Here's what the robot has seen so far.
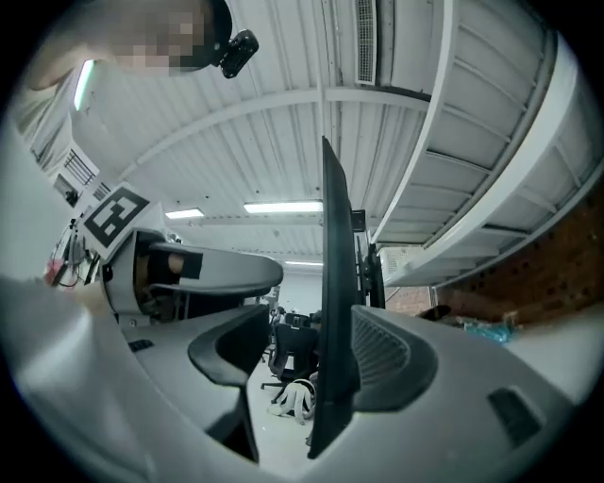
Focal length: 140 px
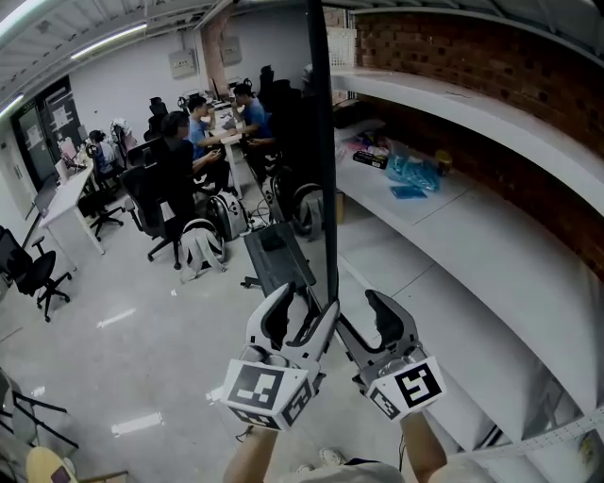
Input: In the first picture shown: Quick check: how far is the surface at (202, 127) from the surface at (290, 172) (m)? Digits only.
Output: 1.22
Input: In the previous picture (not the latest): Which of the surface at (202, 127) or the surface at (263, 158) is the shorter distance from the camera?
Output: surface at (202, 127)
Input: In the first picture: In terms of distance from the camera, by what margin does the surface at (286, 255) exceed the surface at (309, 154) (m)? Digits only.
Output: 2.88
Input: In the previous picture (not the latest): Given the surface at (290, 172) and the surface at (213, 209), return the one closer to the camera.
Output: surface at (290, 172)
